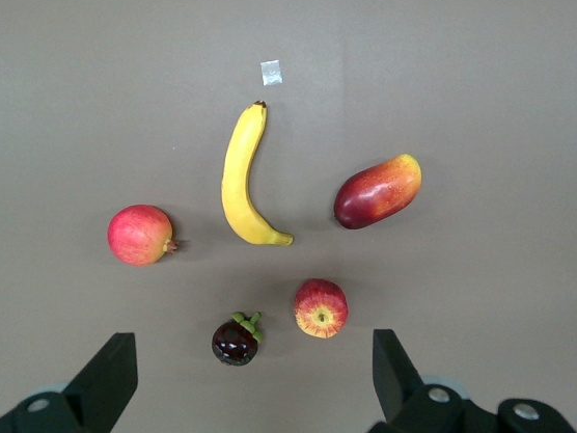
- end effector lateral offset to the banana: left 33mm
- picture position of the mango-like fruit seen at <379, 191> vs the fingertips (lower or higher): higher
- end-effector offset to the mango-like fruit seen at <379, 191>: right 125mm, up 31mm, forward 317mm
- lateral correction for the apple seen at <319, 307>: right
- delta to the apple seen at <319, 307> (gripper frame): right 55mm, down 115mm, forward 326mm
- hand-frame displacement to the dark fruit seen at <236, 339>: left 50mm, down 162mm, forward 339mm
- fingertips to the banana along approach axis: 348mm
